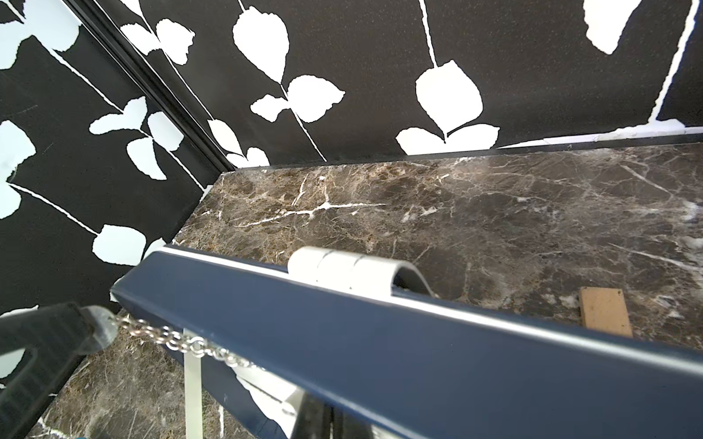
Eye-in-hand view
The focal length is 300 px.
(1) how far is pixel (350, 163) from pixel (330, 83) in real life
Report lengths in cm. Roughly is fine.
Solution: About 13 cm
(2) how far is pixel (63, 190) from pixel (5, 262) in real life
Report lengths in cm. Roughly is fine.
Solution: About 12 cm
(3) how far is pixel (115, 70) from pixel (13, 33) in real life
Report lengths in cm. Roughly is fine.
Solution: About 13 cm
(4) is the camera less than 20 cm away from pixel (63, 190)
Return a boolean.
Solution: False
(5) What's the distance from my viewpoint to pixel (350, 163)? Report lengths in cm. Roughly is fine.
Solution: About 50 cm
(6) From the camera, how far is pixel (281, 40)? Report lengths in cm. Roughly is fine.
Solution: About 39 cm
